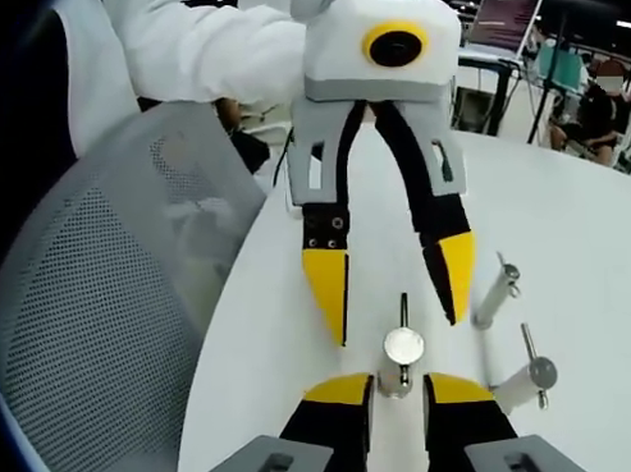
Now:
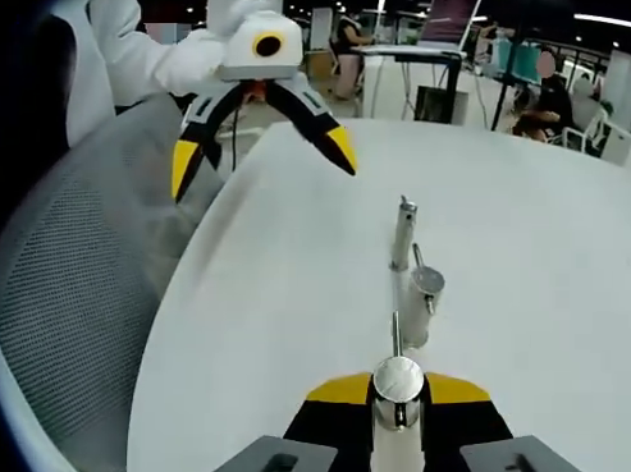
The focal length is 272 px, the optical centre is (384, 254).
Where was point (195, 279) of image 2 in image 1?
[242, 317]
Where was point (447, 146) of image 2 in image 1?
[507, 164]
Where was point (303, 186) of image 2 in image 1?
[364, 204]
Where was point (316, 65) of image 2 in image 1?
hidden
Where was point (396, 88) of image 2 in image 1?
hidden
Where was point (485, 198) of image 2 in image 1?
[553, 232]
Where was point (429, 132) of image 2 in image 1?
[486, 145]
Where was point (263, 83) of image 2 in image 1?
moved
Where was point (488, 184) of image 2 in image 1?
[553, 214]
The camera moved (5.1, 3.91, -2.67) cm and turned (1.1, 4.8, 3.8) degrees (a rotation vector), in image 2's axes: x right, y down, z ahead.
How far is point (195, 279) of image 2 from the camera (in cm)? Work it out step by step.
Same point in image 1: (242, 317)
Lens distortion: too large to triangulate
Estimated depth ≈ 20.8 cm
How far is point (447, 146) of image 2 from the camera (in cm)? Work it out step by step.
Same point in image 1: (507, 164)
Lens distortion: too large to triangulate
Estimated depth ≈ 46.4 cm
